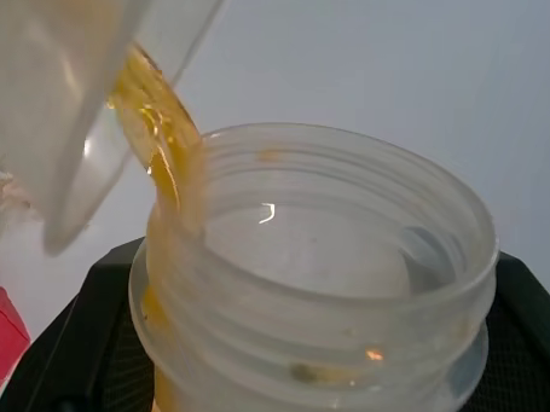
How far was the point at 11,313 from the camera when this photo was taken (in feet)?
1.388

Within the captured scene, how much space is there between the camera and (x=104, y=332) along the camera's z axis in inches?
2.45

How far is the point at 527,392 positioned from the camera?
0.070 meters

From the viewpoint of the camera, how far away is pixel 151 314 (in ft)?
0.225

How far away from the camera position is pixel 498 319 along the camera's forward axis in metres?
0.076

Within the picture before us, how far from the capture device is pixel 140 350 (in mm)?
69

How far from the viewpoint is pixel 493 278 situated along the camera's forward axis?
0.079 m

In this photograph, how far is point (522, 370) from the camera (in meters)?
0.071

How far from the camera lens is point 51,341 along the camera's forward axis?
0.062 metres
